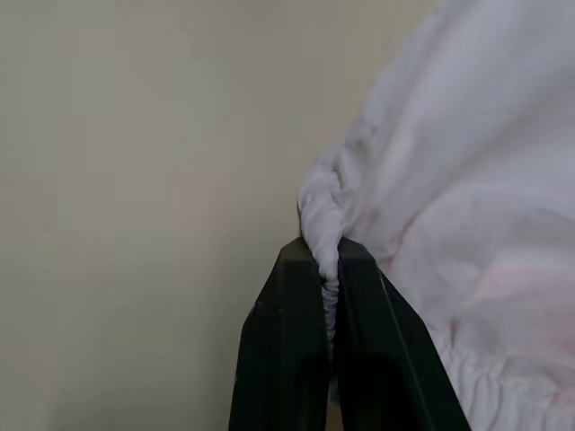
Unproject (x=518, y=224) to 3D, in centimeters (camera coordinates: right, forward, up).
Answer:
(6.1, 9.0, -0.3)

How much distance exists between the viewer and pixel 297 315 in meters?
0.06

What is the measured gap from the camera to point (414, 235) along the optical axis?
0.09m

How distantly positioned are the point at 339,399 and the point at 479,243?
0.05 metres

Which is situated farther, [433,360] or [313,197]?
[313,197]

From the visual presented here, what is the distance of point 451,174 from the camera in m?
0.09

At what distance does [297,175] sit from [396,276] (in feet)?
0.12

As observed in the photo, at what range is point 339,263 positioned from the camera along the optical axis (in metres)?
0.07

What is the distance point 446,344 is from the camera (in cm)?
8.7

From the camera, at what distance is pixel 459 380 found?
0.279 feet

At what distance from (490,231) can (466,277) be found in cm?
1.4

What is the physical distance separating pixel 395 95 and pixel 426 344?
62 millimetres

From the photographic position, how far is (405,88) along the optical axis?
9.2 centimetres

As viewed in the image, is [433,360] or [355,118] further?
[355,118]

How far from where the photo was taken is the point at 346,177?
0.09 m

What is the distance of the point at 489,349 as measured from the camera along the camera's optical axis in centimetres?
8.6

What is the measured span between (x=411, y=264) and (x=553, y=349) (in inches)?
1.52

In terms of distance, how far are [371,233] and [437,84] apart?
0.04m

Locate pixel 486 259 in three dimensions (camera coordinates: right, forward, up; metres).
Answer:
(0.051, 0.088, -0.011)

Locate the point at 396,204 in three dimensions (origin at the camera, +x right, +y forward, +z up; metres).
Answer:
(0.030, 0.092, 0.003)
